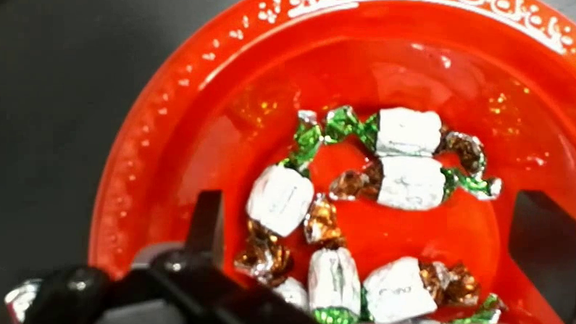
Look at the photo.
How far does the camera sit from the sweets located at (x=411, y=185)?
A) 55 mm
B) 30 mm
C) 191 mm
D) 103 mm
C
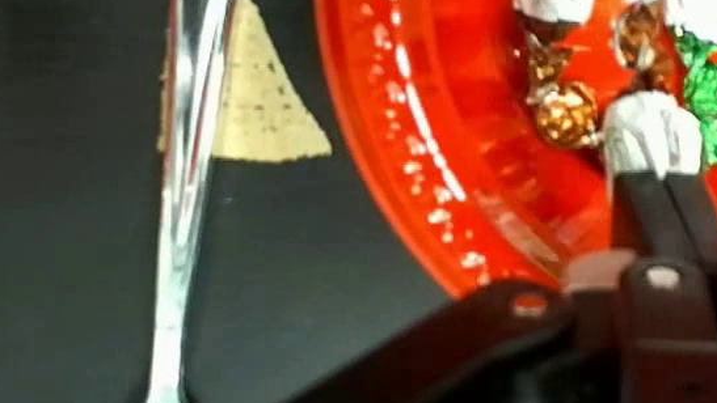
How far does the camera sit from the spot at pixel (x=684, y=212)?
A) 145 mm
B) 255 mm
A
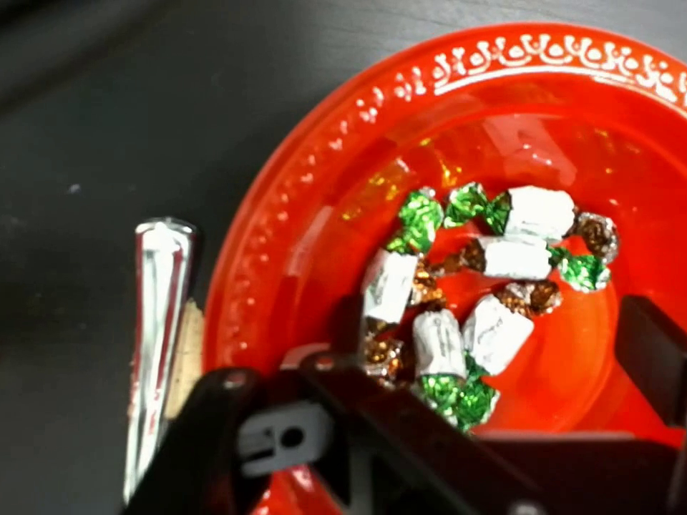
How far does the camera sit from the spot at pixel (x=411, y=233)?
A) 100 mm
B) 162 mm
B
